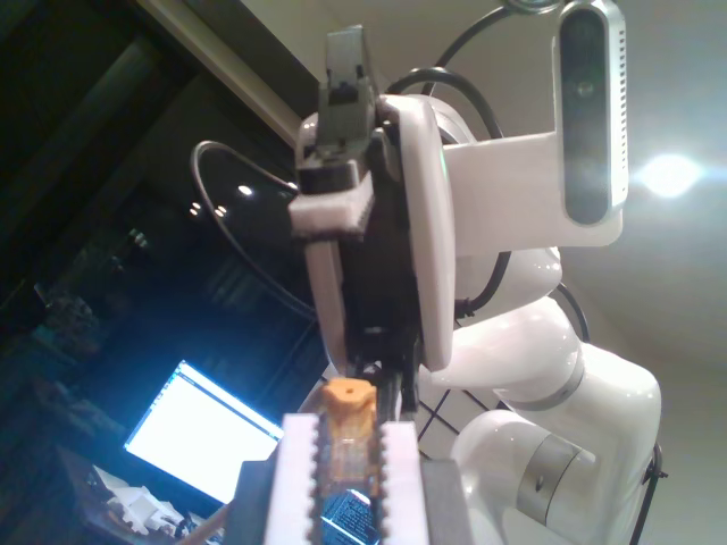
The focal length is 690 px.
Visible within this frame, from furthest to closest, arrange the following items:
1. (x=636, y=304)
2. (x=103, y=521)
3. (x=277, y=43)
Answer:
(x=636, y=304) > (x=277, y=43) > (x=103, y=521)

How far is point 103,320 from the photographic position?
8.093ft

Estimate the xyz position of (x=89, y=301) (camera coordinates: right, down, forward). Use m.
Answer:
(-0.965, 0.083, 2.442)

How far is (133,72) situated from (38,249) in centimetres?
68.6

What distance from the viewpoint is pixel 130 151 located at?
2.47 m

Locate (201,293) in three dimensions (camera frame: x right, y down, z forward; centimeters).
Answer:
(-62.3, 6.1, 264.7)

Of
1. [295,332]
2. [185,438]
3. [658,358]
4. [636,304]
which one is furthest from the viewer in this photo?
[658,358]

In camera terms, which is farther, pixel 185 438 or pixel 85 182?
pixel 85 182

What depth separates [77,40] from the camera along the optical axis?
230.9 centimetres

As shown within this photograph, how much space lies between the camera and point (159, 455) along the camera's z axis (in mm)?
2066

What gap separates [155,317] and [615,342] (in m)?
2.25

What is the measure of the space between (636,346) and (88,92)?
280.7 centimetres

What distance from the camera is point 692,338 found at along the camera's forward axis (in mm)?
3232

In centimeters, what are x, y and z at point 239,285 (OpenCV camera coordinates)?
(-49.3, 3.1, 271.9)

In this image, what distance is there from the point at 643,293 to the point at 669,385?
64.8 cm

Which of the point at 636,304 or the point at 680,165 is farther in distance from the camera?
the point at 636,304

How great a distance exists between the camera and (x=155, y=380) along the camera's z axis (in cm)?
255.0

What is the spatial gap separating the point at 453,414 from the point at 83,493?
5.690 ft

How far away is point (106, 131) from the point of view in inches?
94.07

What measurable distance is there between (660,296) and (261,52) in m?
1.96

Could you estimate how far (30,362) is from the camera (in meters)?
2.33

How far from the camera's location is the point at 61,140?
7.591ft

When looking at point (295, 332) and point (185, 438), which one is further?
point (295, 332)
